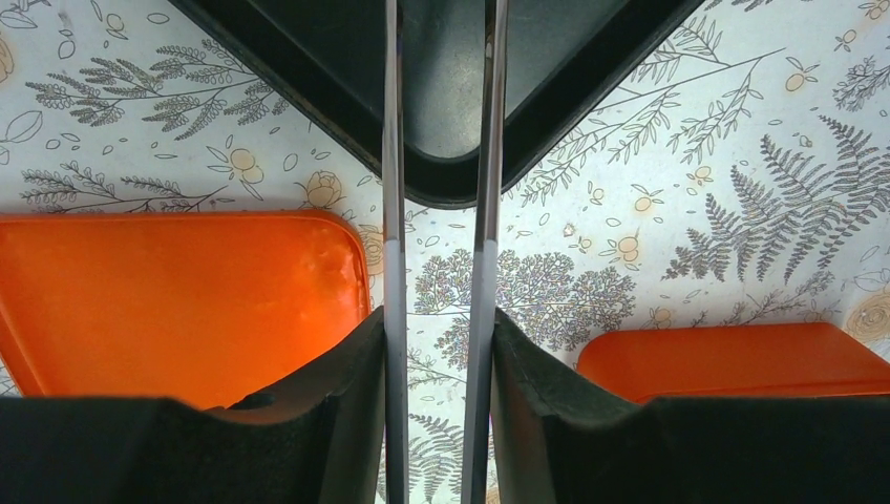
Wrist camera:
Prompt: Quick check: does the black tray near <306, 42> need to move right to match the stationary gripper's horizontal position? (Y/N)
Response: Y.

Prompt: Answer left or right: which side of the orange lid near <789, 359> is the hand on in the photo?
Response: Left.

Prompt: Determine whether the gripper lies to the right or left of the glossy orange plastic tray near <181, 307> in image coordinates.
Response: Right.

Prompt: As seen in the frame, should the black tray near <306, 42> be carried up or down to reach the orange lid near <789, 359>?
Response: Down.

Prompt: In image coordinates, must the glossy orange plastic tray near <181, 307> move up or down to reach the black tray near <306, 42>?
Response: Up.

